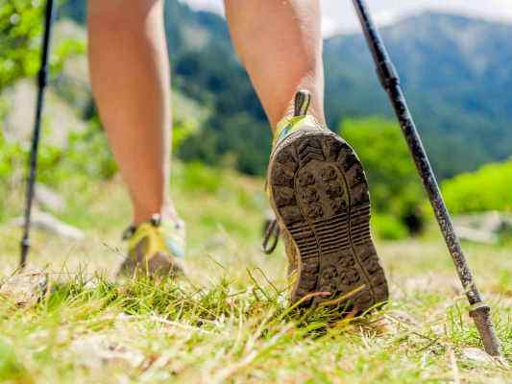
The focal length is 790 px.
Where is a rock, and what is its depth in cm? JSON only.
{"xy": [51, 226], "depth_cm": 272.4}
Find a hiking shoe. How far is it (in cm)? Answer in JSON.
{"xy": [323, 214], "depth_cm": 89.0}
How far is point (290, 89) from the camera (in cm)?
95.7
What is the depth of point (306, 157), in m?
0.883
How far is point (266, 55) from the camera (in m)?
0.970
